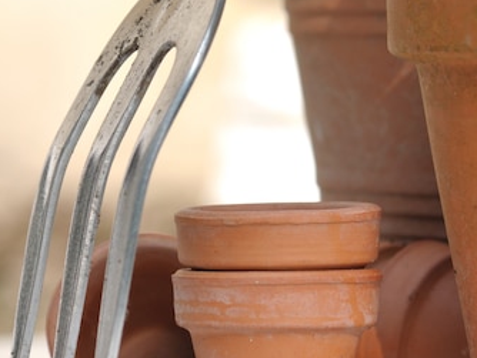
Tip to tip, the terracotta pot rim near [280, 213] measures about 5.4 cm.
